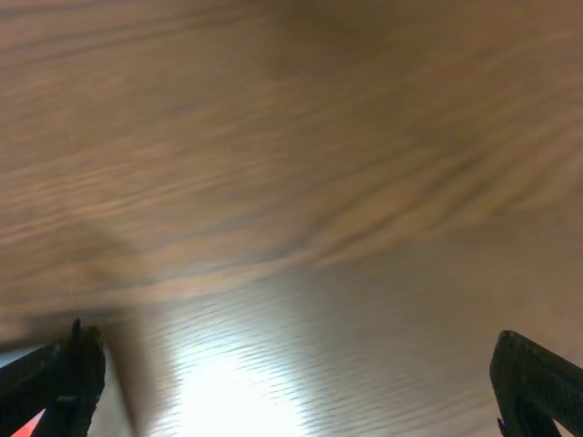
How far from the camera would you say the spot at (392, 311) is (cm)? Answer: 30.2cm
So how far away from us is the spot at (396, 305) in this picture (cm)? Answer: 30.2cm
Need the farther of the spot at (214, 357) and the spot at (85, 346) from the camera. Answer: The spot at (214, 357)
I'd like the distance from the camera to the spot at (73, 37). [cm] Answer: 28.0cm
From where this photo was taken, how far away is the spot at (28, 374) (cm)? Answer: 7.0cm
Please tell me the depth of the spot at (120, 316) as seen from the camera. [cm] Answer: 29.8cm
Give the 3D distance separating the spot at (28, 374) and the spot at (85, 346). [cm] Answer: 1.9cm
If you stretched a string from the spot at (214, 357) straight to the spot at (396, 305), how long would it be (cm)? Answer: 14.5cm
